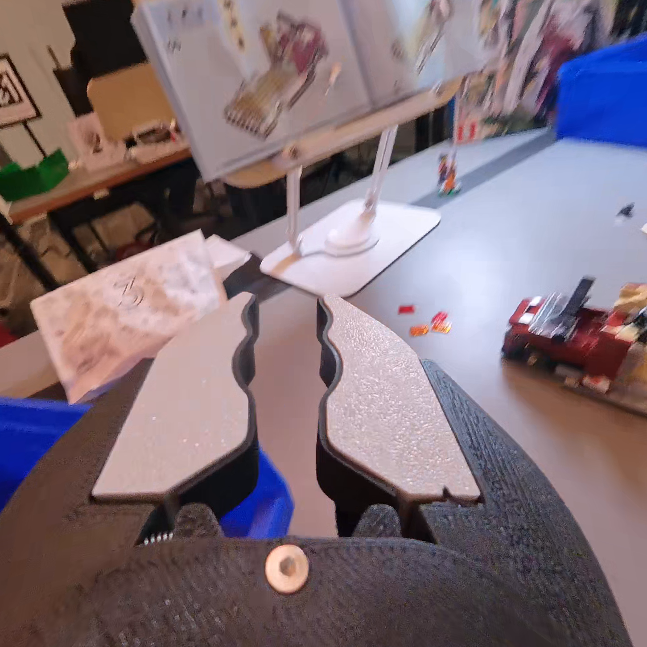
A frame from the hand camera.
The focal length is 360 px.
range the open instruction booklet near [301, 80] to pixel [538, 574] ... 0.387 m
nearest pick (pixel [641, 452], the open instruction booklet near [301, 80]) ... Pixel [641, 452]
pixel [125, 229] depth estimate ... 2.867 m
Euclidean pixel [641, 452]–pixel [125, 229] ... 3.338 m
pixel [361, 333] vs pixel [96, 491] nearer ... Pixel [96, 491]
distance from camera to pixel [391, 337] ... 0.106 m
